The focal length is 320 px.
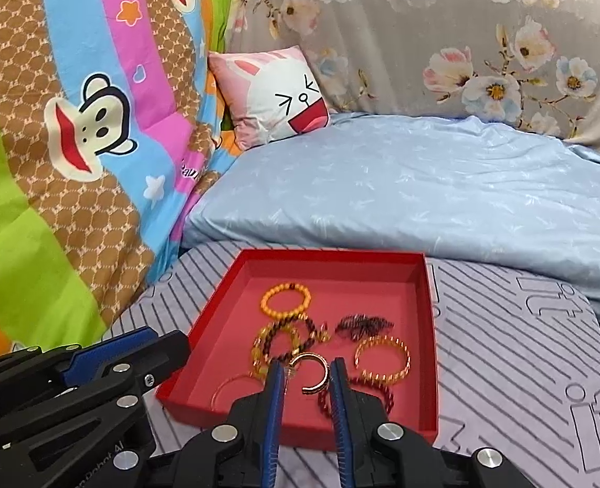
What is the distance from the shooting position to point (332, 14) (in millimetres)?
943

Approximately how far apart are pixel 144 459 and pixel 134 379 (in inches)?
1.64

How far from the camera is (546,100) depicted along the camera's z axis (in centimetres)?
82.1

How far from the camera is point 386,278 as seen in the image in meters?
0.41

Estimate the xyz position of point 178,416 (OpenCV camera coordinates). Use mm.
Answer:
(-117, 158, 261)

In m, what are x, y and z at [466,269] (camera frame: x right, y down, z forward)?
(0.236, 0.030, 0.419)

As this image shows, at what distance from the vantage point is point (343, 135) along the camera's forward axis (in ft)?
3.17

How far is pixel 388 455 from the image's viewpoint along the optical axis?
65mm

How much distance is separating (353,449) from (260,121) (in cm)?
97.4

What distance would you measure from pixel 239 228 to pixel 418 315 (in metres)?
0.34

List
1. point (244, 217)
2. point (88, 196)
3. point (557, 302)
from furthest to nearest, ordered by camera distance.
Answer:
point (244, 217)
point (88, 196)
point (557, 302)

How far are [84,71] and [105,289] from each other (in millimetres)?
398

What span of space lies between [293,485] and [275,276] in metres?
0.28

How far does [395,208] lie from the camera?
0.53 meters

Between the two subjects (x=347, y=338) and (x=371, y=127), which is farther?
(x=371, y=127)

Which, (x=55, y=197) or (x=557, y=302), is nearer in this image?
(x=557, y=302)

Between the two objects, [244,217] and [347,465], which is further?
[244,217]

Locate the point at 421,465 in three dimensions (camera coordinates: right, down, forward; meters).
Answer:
(0.028, 0.049, 0.057)

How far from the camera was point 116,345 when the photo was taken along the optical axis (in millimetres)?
132

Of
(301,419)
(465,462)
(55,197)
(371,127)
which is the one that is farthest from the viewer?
(371,127)

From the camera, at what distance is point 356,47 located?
100.1 centimetres

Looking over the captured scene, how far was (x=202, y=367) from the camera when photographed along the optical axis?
32.9 centimetres

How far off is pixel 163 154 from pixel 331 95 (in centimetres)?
79.2
